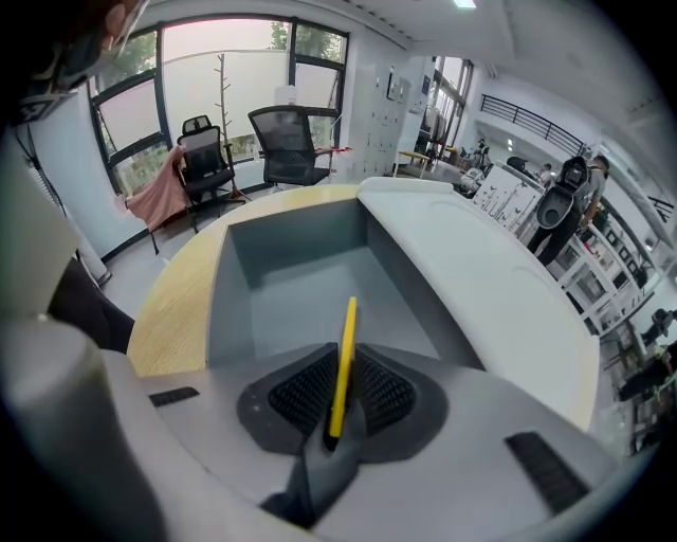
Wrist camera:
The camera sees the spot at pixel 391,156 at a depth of 105.3 in.
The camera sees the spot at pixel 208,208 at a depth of 66.8 in.
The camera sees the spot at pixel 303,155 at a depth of 41.7 in.
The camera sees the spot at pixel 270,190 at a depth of 82.0 in.
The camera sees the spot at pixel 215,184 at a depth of 48.3 in.
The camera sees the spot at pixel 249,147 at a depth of 74.6 in.
